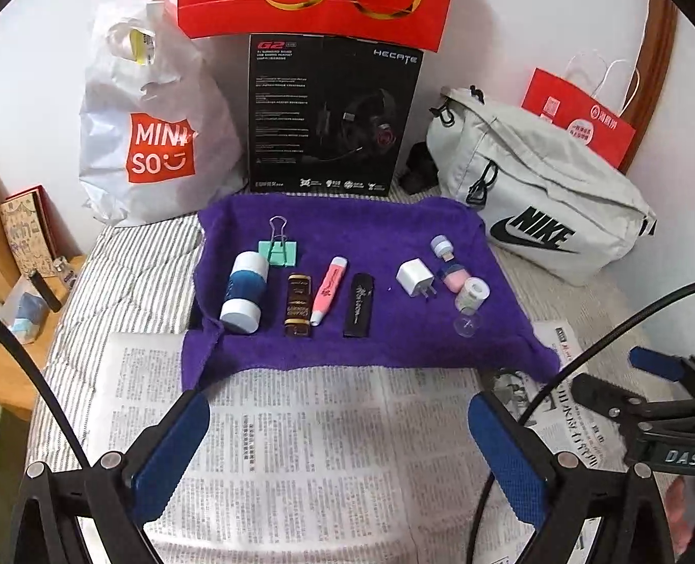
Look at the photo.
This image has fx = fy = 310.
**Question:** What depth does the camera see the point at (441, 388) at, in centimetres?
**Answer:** Estimated at 27.4 cm.

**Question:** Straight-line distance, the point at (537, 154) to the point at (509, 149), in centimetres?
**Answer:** Straight line: 5.0 cm.

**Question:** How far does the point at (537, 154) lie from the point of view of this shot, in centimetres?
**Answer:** Maybe 35.9 cm.

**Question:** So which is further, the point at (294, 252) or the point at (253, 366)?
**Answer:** The point at (294, 252), by depth.

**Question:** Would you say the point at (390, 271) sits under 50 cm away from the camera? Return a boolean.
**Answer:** true

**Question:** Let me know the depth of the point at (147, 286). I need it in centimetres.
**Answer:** Close to 30.3 cm.

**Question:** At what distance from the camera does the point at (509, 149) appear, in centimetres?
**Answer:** Approximately 35.6 cm.

